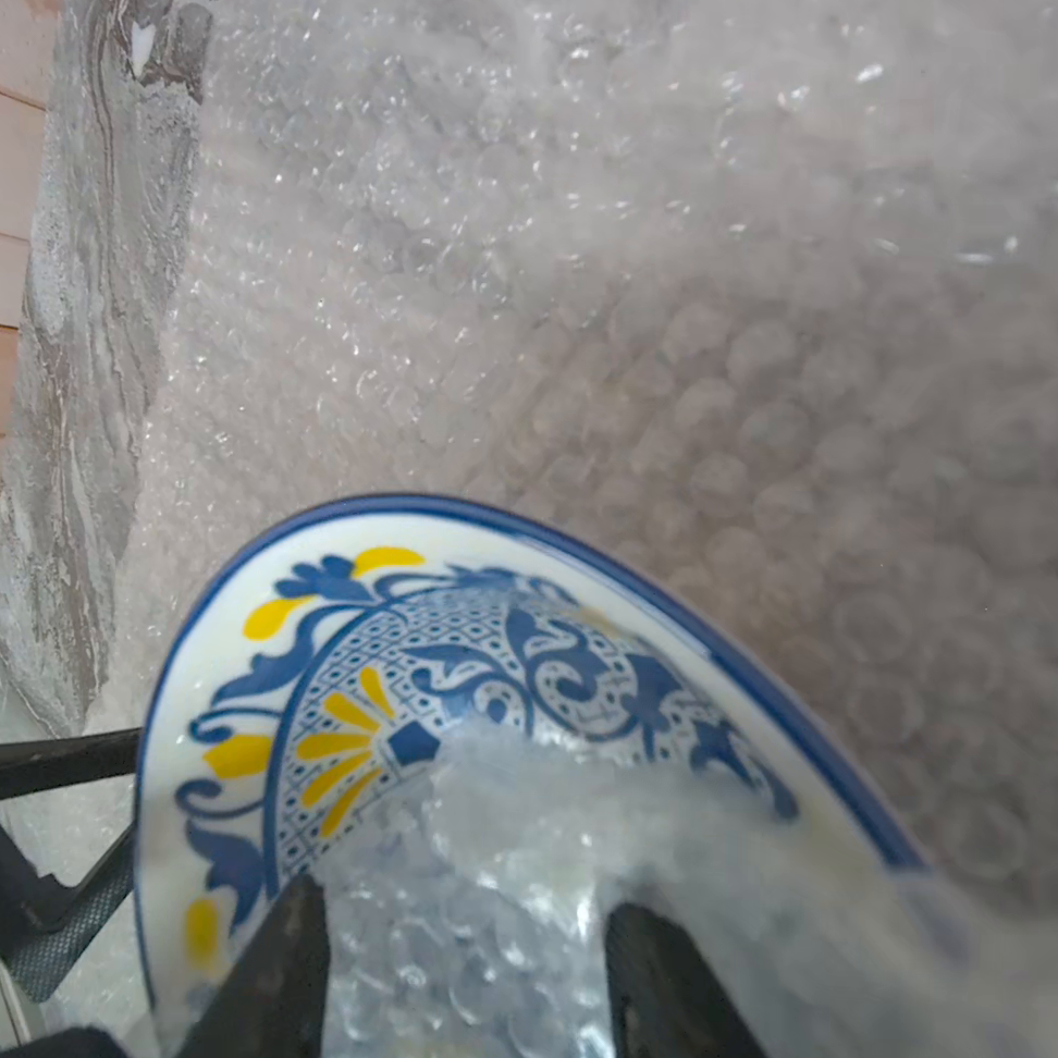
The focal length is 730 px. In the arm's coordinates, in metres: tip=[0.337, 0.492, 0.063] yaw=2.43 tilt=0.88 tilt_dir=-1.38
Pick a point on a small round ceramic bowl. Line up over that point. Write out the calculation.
Small round ceramic bowl: pixel (403, 619)
Spot straight below the gripper: (666, 817)
Offset right in the image: about -0.017 m
Offset up in the image: about 0.035 m
Image right, in the arm's axes = (cos(yaw), sin(yaw)) = (cos(2.43), sin(2.43)) = (-0.757, 0.653)
Image up, in the arm's axes = (-sin(yaw), cos(yaw)) = (-0.653, -0.757)
Move = offset right * image right + offset up * image up = -0.017 * (-0.757, 0.653) + 0.035 * (-0.653, -0.757) = (-0.010, -0.038) m
Goal = tip + move = (0.337, 0.492) + (-0.010, -0.038) = (0.327, 0.454) m
Distance to move = sqrt((-0.010)^2 + (-0.038)^2) = 0.039 m
Lined up before the move (within 0.02 m)? 0.039 >= 0.02, so no
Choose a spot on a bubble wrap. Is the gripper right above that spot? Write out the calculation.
Bubble wrap: pixel (947, 243)
Spot straight below the gripper: (666, 817)
Offset right in the image: about 0.044 m
Offset up in the image: about 0.084 m
Image right, in the arm's axes = (cos(yaw), sin(yaw)) = (cos(2.43), sin(2.43)) = (-0.757, 0.653)
Image up, in the arm's axes = (-sin(yaw), cos(yaw)) = (-0.653, -0.757)
Move = offset right * image right + offset up * image up = 0.044 * (-0.757, 0.653) + 0.084 * (-0.653, -0.757) = (-0.088, -0.035) m
Goal = tip + move = (0.337, 0.492) + (-0.088, -0.035) = (0.249, 0.457) m
Distance to move = sqrt((-0.088)^2 + (-0.035)^2) = 0.095 m
Lined up (within 0.02 m)? 0.095 >= 0.02, so no
